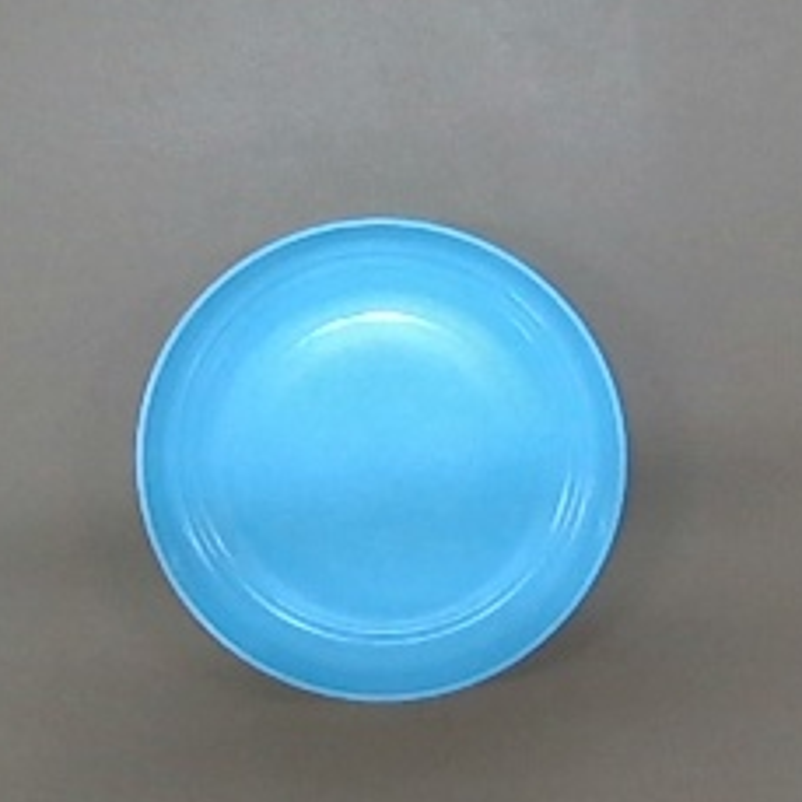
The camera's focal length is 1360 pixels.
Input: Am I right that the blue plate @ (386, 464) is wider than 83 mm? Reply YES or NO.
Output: YES
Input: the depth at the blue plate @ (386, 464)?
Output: 566 mm
